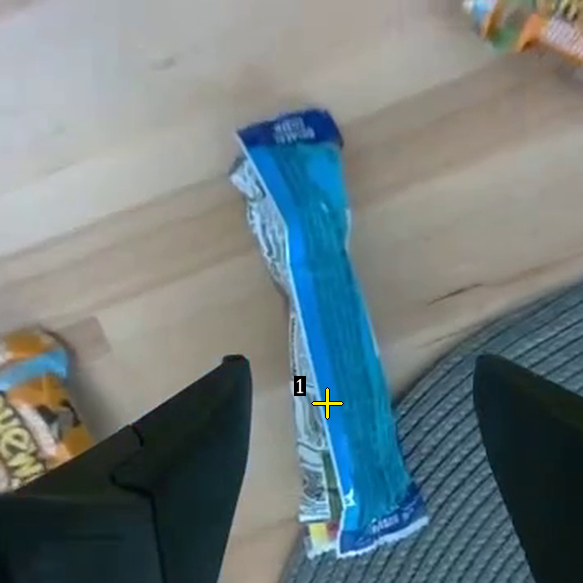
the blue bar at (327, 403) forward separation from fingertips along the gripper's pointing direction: 3 cm.
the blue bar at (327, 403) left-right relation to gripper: Left.
